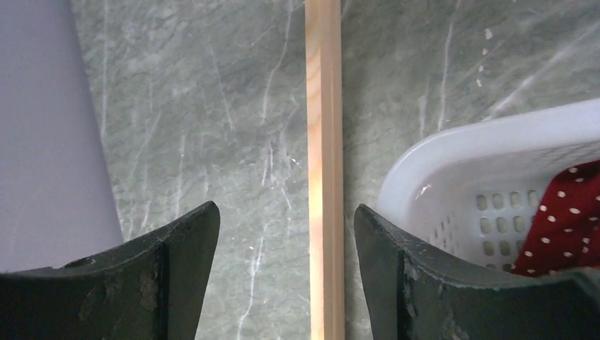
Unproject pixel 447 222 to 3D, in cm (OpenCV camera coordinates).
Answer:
(9.5, 3.2, 19.5)

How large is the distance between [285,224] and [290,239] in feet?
0.046

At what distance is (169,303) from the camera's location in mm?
92

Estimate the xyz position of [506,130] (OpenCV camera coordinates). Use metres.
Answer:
(0.074, -0.015, 0.107)

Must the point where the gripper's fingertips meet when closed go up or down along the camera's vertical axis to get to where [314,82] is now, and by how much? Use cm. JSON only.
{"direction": "up", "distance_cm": 7.6}

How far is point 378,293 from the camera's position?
0.106 m

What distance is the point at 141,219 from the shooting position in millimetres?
354

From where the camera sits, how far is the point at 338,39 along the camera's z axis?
224 millimetres

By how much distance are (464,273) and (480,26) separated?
191mm

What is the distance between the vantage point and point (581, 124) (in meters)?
0.098

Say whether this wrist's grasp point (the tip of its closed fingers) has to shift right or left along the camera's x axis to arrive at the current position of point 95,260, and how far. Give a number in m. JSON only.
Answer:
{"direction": "left", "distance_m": 0.047}

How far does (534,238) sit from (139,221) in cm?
37.6

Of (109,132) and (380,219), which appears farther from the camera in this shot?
(109,132)

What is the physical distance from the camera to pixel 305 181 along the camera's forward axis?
0.859 ft

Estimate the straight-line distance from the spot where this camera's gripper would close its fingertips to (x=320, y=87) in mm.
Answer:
89

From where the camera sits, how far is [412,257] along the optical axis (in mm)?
83

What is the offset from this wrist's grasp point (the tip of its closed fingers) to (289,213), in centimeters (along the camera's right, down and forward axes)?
(-0.3, 1.9, 12.3)

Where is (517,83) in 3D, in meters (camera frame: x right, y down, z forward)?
(0.139, -0.056, 0.192)

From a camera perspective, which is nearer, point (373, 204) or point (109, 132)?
point (373, 204)

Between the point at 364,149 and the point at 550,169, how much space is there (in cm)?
11.6

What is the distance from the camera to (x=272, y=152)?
0.891 feet

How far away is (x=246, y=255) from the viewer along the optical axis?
0.297 meters

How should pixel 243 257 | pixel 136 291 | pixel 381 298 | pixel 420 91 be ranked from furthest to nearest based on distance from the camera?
pixel 243 257
pixel 420 91
pixel 381 298
pixel 136 291

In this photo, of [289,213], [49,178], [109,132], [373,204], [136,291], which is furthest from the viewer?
[109,132]

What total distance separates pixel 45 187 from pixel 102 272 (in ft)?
1.133

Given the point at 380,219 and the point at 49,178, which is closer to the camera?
the point at 380,219

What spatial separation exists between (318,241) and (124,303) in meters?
0.155
